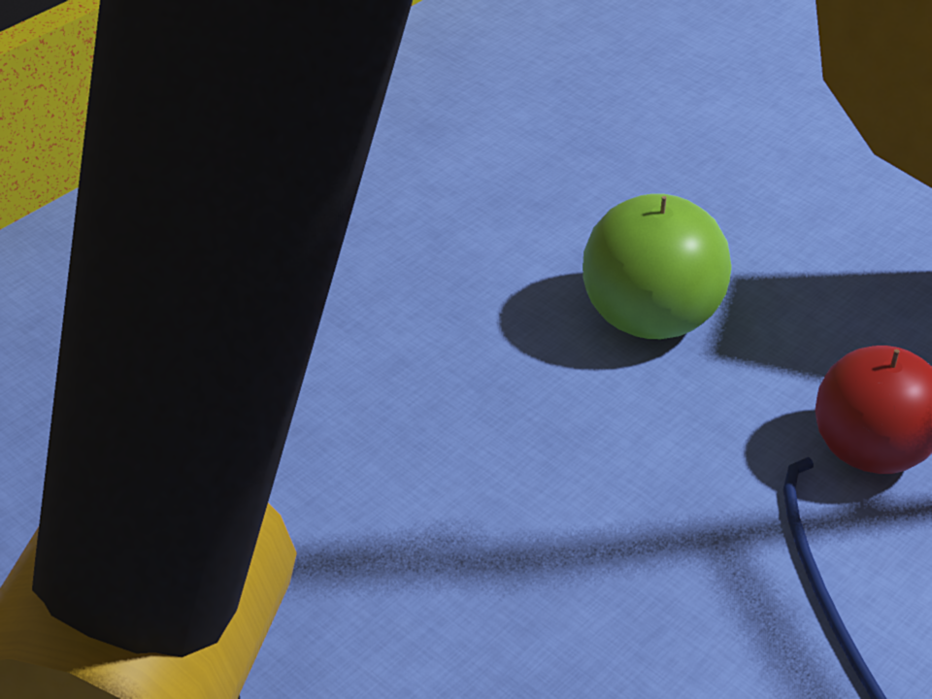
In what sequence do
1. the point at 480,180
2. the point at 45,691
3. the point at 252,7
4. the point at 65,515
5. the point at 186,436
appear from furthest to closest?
the point at 480,180 > the point at 45,691 > the point at 65,515 > the point at 186,436 > the point at 252,7

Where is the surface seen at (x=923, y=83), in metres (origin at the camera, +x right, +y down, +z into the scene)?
(0.085, -0.049, 0.292)

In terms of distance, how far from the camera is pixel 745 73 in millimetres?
1070

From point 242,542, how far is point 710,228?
0.443 metres

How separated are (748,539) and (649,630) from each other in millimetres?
76

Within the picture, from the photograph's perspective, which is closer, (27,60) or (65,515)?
(65,515)

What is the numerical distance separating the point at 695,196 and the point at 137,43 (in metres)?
0.679

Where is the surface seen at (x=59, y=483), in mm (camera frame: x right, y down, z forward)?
(-113, 38, 441)

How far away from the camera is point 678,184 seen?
979 mm

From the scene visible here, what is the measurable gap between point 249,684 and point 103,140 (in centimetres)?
40.6

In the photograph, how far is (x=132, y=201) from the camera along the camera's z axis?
1.158 feet

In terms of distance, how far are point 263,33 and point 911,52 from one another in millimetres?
124

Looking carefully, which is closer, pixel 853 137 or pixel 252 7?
pixel 252 7

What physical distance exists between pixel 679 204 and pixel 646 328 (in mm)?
69

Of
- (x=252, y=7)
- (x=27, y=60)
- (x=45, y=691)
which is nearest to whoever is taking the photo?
(x=252, y=7)

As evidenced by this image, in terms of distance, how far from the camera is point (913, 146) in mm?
302

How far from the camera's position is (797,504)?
78.1 centimetres

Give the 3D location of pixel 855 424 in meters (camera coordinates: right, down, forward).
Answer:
(0.189, 0.037, 0.768)

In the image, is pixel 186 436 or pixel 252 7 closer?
pixel 252 7

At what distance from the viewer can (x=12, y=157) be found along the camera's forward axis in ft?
3.030

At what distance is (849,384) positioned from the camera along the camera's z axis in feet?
2.536

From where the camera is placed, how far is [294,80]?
12.74 inches

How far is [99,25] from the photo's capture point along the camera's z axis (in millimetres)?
337
